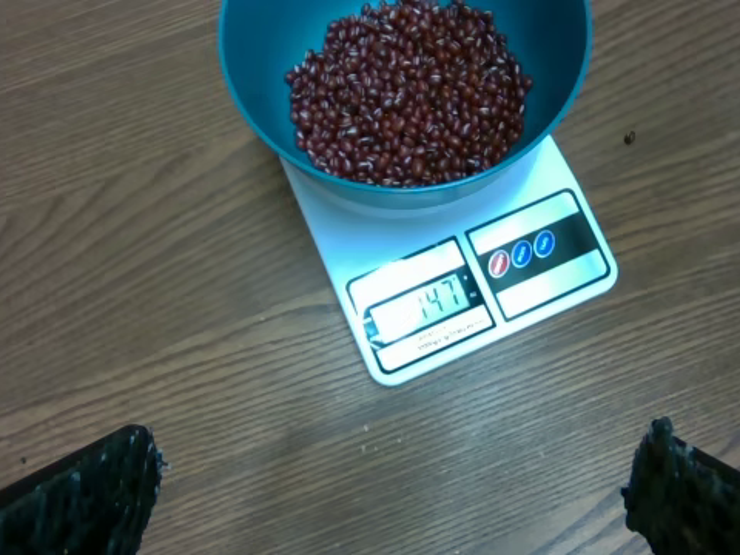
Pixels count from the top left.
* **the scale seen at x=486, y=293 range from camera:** 277 millimeters.
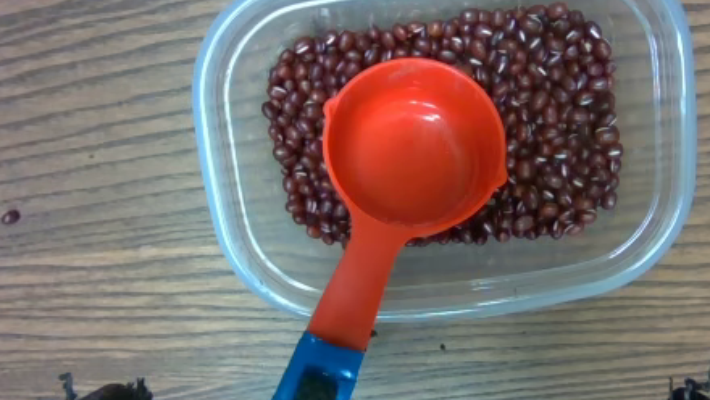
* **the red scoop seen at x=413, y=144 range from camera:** 190 millimeters.
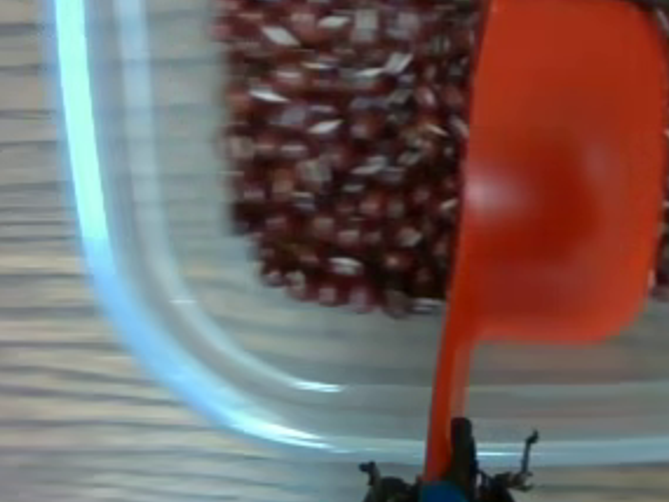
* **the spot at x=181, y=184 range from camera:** 191 millimeters.
